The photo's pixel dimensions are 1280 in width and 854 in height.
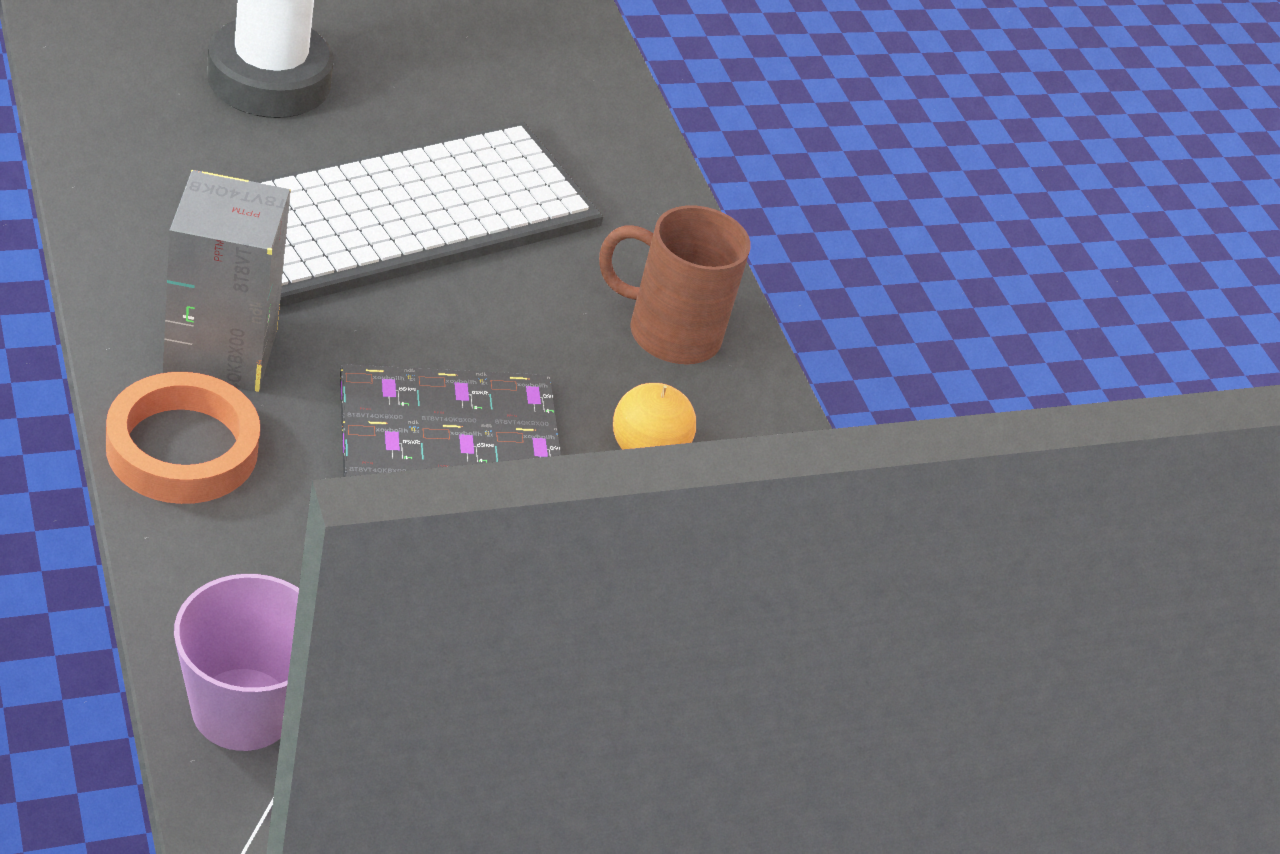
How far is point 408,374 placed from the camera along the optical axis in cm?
151.5

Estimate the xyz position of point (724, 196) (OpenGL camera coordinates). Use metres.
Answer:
(0.120, 0.327, -2.956)

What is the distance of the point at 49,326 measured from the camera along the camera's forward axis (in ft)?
8.25

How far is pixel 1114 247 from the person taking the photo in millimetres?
3051

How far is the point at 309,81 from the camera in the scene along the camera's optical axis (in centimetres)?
170.2

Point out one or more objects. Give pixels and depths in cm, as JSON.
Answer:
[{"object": "mug", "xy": [680, 289], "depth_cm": 154.7}]

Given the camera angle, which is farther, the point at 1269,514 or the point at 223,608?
the point at 223,608

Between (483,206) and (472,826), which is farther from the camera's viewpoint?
(483,206)

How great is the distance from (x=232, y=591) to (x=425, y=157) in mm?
530

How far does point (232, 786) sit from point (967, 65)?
234.3 centimetres

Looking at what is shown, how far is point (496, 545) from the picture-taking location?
0.68 meters

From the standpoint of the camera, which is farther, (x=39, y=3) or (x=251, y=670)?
(x=39, y=3)

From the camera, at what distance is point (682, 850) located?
862 mm

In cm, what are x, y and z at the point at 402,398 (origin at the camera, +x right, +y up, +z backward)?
(-17.1, 2.1, -149.6)

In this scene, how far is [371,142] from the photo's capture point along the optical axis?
171.5cm

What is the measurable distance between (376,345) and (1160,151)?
2017 millimetres

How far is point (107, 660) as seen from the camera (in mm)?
2188

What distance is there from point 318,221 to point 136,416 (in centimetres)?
25.0
